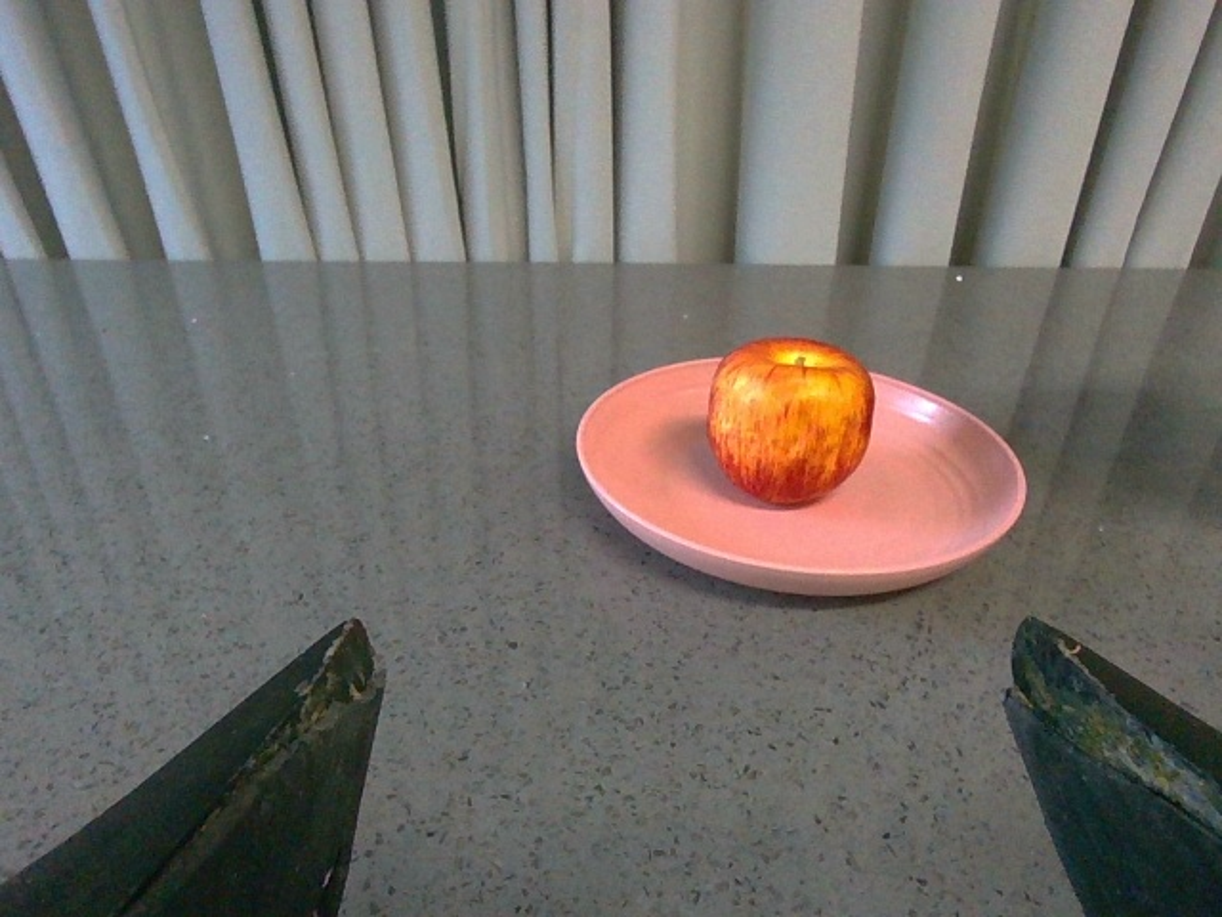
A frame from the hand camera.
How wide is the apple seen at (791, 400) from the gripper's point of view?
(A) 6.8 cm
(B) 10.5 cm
A
